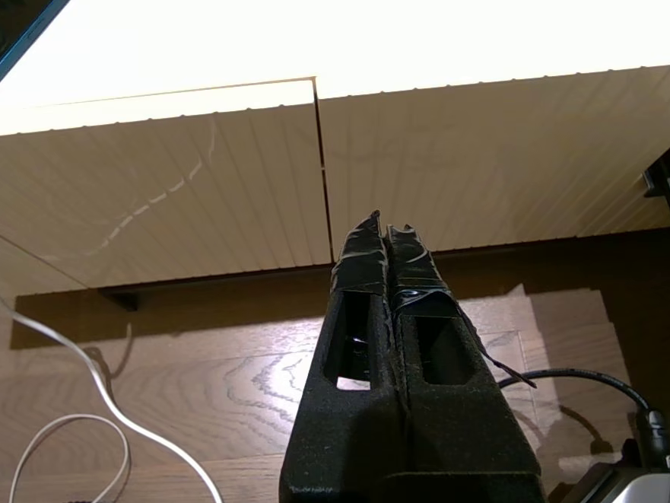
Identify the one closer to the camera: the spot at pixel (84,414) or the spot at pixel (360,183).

the spot at pixel (360,183)

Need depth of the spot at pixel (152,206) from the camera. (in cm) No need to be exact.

about 43 centimeters

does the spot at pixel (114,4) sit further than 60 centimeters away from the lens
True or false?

false

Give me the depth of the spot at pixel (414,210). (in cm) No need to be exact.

about 50 centimeters

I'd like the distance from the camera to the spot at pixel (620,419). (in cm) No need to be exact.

about 65 centimeters

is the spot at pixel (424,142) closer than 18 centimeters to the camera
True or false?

false

